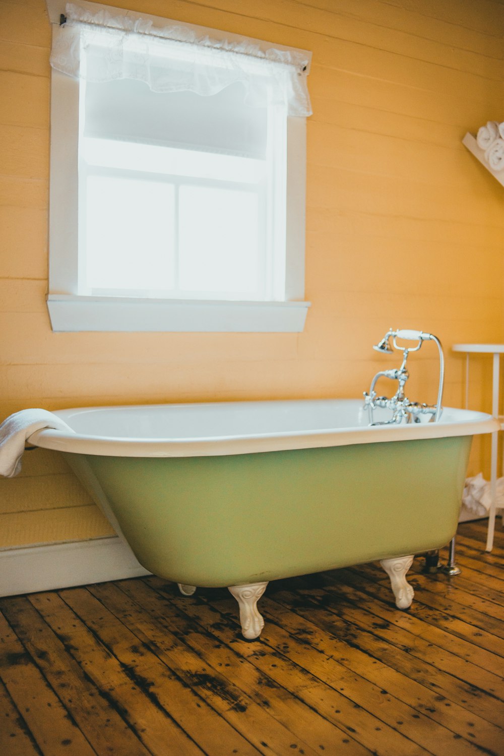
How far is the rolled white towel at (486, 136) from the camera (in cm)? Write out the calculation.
Edge pixels: (497, 123), (477, 144)
True size: about 13.4 cm
Size in the image = sqrt((497 - 477)^2 + (144 - 123)^2) = 29 px
Focal length: about 640 px
Distance = focal length * true size / size in the image = 640 * 13.4 / 29 = 295.7 cm
